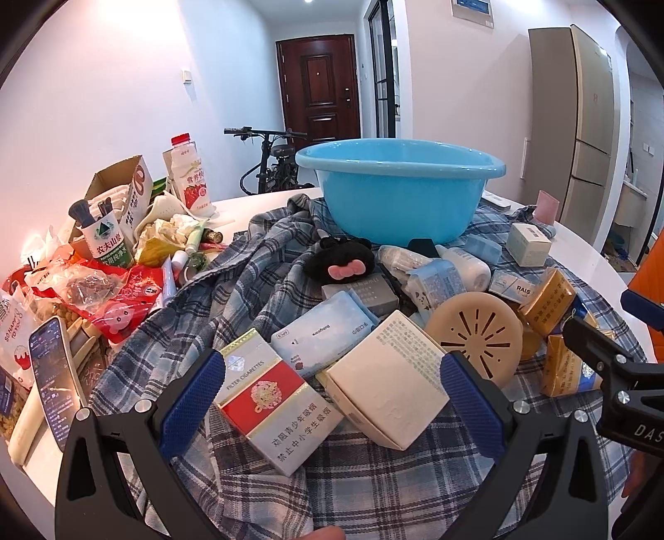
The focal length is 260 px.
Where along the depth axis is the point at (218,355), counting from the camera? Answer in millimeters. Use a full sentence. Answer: In this image, the depth of the point at (218,355) is roughly 99 mm.
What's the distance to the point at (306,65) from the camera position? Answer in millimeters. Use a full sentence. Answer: Looking through the camera, the point at (306,65) is about 2786 mm away.
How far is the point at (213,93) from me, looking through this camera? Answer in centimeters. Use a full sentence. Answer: The point at (213,93) sits 120.5 cm from the camera.
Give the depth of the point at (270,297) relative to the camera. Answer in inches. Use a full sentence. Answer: The point at (270,297) is at a depth of 9.5 in.
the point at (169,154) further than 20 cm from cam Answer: Yes
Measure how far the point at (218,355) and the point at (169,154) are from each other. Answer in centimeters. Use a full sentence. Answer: The estimated distance from the point at (169,154) to the point at (218,355) is 50.1 cm.
